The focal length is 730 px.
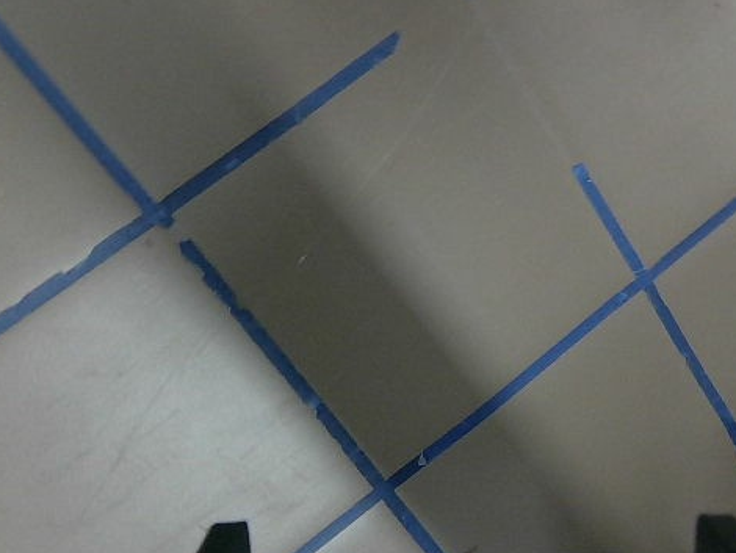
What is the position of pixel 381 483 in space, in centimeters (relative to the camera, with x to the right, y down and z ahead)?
(0.9, 14.3, 50.4)

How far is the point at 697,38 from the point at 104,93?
396 mm

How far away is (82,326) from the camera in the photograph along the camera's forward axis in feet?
1.449

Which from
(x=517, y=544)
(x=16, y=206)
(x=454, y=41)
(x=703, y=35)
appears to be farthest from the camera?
(x=517, y=544)

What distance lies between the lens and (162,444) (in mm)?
465

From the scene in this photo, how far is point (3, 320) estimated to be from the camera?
1.416ft

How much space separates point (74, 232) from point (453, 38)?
25.9 centimetres

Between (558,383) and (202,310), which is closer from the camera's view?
(202,310)

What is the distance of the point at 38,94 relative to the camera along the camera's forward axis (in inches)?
16.33

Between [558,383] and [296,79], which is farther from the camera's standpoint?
[558,383]

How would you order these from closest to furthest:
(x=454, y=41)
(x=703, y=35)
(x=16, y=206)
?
1. (x=16, y=206)
2. (x=454, y=41)
3. (x=703, y=35)

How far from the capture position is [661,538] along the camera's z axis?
568mm

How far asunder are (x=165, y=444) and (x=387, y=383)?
147 mm

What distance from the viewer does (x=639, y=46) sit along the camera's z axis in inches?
19.35

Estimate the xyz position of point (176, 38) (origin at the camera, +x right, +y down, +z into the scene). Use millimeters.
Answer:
(-110, -137, 425)

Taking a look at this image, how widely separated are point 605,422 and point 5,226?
42.2cm

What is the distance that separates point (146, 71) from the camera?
42.5 cm

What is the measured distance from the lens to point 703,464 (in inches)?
22.25

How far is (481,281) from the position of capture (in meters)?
0.494

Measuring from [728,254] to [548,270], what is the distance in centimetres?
15.1

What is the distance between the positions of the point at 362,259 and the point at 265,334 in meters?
0.078

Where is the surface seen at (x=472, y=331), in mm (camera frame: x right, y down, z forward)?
(72, 38, 499)
